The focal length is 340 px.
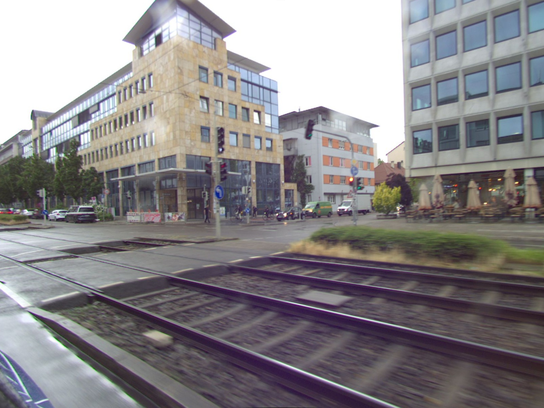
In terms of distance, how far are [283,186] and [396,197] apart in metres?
21.7

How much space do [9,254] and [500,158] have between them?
87.4ft

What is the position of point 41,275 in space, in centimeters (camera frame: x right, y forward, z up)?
(-529, 798, -159)

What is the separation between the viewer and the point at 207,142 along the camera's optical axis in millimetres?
39545

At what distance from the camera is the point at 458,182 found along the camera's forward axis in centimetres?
2987

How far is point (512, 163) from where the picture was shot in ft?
70.9

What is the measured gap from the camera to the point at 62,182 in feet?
157

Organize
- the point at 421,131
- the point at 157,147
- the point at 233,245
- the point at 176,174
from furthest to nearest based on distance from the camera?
the point at 157,147 → the point at 176,174 → the point at 421,131 → the point at 233,245

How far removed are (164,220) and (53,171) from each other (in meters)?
35.5

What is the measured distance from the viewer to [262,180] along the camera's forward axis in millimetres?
45355

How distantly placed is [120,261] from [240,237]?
797 cm

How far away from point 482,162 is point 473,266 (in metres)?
19.2

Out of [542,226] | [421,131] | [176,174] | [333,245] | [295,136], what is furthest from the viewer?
[295,136]

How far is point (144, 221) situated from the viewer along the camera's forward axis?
3464 cm

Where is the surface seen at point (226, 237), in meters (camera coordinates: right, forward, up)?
(-2.26, 17.01, -1.64)

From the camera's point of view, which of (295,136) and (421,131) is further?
(295,136)

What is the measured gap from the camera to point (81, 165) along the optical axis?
48.2 m

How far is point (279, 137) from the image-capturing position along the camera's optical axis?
157 ft

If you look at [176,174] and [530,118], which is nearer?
[530,118]

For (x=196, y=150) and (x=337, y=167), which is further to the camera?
(x=337, y=167)

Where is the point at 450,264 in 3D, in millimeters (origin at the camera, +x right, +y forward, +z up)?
(4007, 7479, -1308)

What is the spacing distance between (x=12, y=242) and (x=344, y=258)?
54.6 ft

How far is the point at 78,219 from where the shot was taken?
3883 centimetres
